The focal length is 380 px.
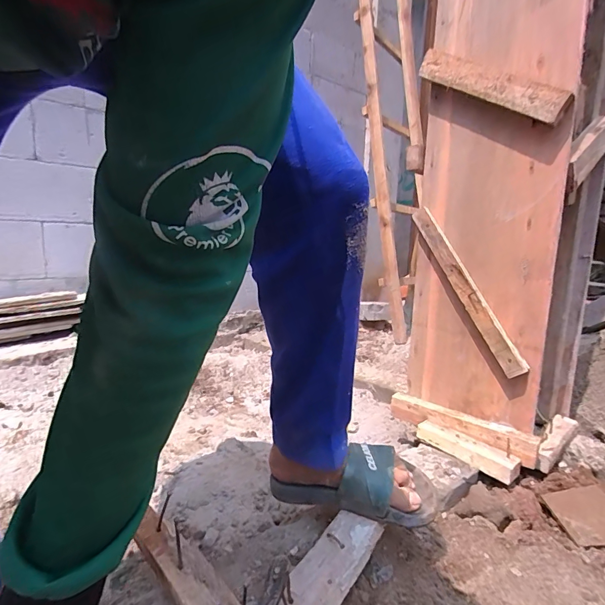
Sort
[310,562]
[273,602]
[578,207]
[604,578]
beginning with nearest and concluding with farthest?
[273,602]
[310,562]
[604,578]
[578,207]

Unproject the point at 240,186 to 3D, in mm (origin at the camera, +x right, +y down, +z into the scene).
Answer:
(-34, -63, 206)

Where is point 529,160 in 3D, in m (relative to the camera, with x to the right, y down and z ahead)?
(0.447, -0.280, 0.747)

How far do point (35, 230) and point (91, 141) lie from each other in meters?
0.376

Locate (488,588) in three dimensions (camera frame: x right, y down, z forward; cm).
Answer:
(26.4, 40.5, 53.7)

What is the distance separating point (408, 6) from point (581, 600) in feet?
8.375

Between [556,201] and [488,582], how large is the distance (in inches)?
26.38

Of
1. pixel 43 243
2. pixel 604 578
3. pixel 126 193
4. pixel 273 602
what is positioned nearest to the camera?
pixel 126 193

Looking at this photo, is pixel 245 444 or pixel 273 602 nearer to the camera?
pixel 273 602

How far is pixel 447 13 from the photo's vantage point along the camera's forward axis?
845 mm

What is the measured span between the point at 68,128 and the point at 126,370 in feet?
4.849

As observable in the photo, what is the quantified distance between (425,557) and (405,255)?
2.055 meters

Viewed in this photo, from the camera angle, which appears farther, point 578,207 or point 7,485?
point 578,207

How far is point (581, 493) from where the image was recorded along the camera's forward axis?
0.770 metres

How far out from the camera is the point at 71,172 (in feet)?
4.470

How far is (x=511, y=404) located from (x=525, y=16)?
2.557 ft

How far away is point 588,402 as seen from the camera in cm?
120.1

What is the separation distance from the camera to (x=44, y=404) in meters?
0.850

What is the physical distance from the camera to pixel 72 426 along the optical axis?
237mm

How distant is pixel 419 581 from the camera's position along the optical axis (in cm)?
52.8

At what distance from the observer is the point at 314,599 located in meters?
0.449

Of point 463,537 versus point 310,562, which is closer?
point 310,562

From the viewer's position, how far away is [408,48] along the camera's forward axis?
79.29 inches
